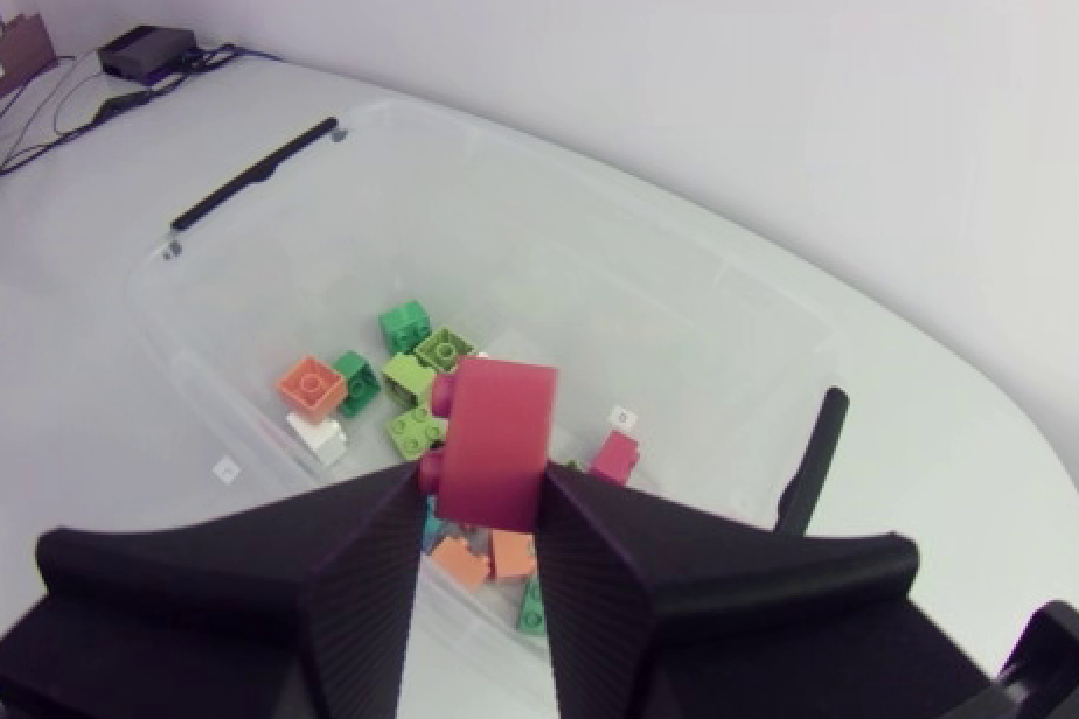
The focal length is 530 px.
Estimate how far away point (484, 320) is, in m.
0.34
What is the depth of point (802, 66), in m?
0.35
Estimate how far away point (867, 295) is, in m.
0.46
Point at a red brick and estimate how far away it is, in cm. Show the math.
Location: (496, 435)
Edge pixels: (473, 527), (498, 361)
Apparent span = √((498 - 473)² + (527 - 361)²) = 168 px
Real span ≈ 3.1 cm
Depth = focal length · real span / apparent span = 530 · 3.1 / 168 = 9.8 cm
